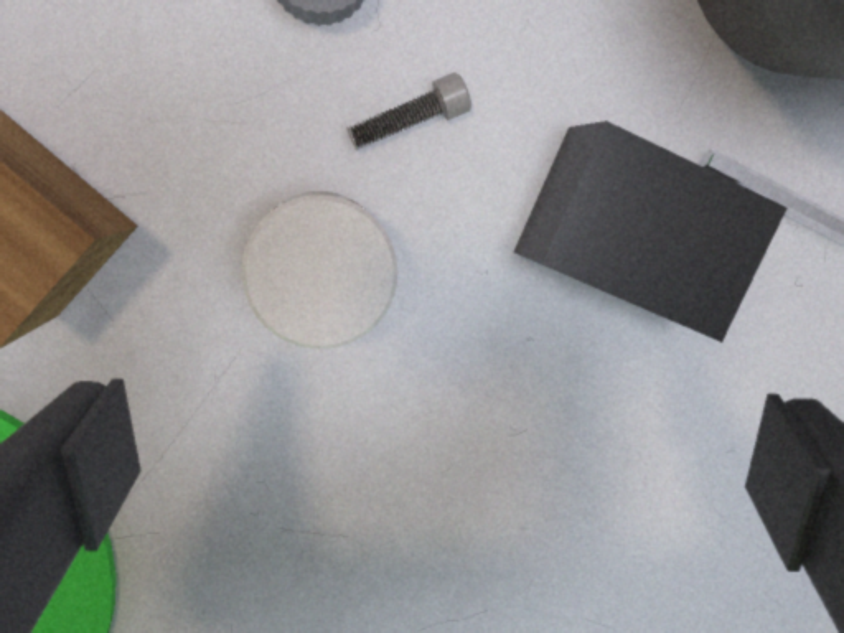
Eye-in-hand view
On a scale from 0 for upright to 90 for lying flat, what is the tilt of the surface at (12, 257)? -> around 90°
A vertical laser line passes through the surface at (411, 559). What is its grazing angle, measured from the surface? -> around 90°
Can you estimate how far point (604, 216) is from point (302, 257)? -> around 6 cm
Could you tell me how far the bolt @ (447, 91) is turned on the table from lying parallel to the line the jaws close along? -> around 24°
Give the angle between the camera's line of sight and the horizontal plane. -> around 77°
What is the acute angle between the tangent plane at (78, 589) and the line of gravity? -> around 90°
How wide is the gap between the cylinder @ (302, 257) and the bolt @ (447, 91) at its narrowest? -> around 1 cm
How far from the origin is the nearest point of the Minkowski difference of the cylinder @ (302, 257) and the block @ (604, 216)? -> around 3 cm
